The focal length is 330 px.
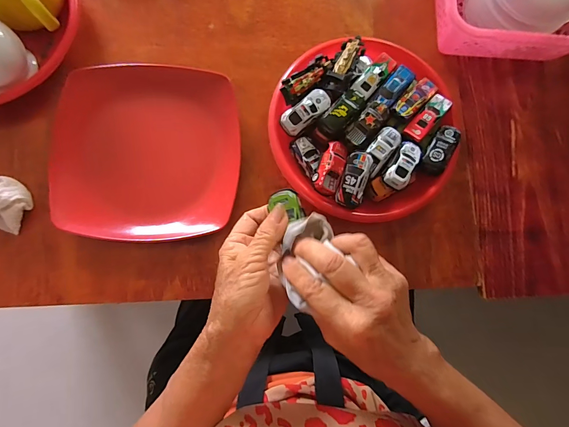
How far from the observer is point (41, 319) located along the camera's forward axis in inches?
31.47

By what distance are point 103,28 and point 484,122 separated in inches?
20.06

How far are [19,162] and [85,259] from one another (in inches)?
5.66

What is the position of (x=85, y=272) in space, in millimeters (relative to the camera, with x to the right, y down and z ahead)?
(-225, 67, 369)

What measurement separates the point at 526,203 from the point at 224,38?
1.453ft

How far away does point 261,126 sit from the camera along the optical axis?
0.41 meters

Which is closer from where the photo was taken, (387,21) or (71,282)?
(71,282)

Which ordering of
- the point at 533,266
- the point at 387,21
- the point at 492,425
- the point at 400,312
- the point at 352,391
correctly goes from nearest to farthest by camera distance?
1. the point at 400,312
2. the point at 492,425
3. the point at 352,391
4. the point at 533,266
5. the point at 387,21

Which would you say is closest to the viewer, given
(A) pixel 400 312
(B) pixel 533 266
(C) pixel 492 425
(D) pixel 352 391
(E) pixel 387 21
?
(A) pixel 400 312

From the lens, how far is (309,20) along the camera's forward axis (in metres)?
0.44

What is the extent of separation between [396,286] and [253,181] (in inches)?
8.65

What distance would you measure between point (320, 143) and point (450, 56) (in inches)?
8.94

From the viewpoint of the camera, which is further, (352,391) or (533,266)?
(533,266)

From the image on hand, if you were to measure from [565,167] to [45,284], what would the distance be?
2.150 ft

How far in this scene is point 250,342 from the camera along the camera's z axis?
0.841 feet

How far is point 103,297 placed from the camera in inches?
14.42

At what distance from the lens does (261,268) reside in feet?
0.86

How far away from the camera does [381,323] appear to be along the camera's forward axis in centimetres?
22.7

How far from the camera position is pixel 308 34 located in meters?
0.43

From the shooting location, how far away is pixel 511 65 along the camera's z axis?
44.4 centimetres

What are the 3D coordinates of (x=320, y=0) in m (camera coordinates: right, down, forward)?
(0.049, -0.288, 0.442)

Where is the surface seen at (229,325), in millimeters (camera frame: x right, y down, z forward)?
(-42, 85, 247)

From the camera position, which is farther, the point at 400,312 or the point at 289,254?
the point at 289,254
